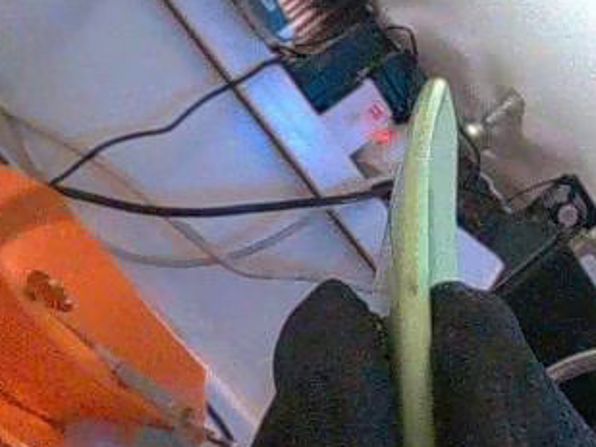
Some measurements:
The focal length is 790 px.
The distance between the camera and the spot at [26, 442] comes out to 333 mm.
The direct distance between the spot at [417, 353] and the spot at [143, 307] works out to 425 mm.
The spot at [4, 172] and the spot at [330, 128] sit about 299 mm from each other.
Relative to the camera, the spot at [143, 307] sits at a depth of 488 mm.
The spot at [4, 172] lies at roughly 430 mm from the camera.
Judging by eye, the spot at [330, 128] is 658 mm from the camera.
